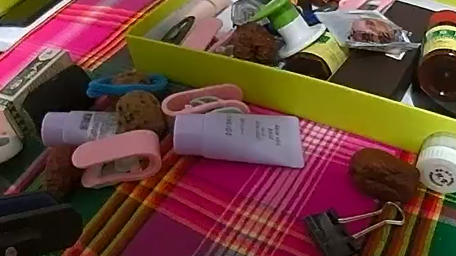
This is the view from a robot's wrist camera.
Input: What depth would a depth sensor at the camera report for the white cap at (444, 162)?
Output: 18 centimeters
Input: Not the length, the width: how wide is the pink clip at (119, 160)?
Output: 3 centimeters
Input: Checking: how far is the black binder clip at (343, 229) from my camera right now?
Output: 18 centimeters
Input: Please tell me the depth of the lime tray at (333, 102) as seen from the camera.
Output: 21 centimeters
Input: Find the depth of the pink clip at (119, 160).
Output: 20 centimeters
